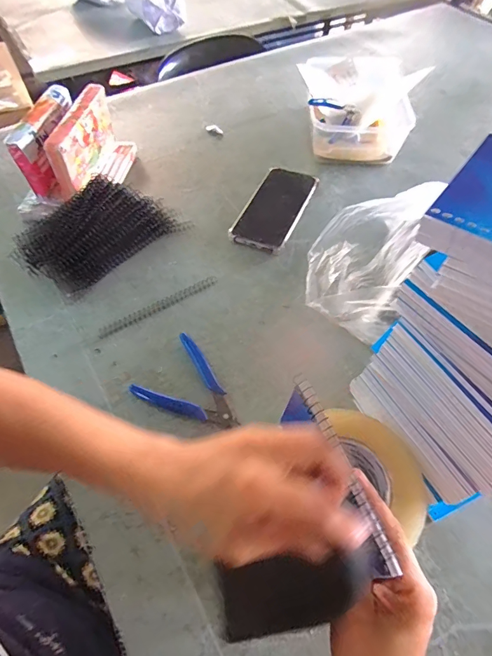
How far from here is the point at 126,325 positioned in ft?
1.61

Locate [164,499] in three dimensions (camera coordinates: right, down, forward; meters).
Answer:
(-0.045, 0.094, 0.221)

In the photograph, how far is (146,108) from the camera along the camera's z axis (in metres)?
0.80

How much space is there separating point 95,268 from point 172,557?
0.36m

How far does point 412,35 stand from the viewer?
1018mm

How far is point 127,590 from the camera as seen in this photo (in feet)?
1.12

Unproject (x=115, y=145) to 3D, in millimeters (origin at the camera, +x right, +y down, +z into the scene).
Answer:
(-222, -311, 684)

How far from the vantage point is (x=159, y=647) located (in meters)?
0.32

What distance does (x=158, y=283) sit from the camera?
0.51 m

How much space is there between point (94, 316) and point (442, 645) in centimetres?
46.7

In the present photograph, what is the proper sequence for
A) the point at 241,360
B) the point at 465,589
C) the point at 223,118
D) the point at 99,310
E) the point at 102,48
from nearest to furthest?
the point at 465,589
the point at 241,360
the point at 99,310
the point at 223,118
the point at 102,48

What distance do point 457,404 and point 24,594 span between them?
0.46 meters

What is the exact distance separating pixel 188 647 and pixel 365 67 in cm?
93.3

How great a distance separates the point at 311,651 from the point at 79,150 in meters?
0.63

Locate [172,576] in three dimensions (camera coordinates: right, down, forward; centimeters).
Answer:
(-6.2, 21.2, 34.2)

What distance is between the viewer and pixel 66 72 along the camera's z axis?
124.2 centimetres

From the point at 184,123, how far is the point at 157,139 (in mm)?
73

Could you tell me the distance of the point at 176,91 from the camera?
841mm

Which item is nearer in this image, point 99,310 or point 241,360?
point 241,360

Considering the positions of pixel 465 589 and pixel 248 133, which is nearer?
pixel 465 589

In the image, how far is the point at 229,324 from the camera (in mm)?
476

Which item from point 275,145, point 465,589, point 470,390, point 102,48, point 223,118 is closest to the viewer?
point 470,390

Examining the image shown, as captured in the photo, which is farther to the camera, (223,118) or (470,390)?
(223,118)
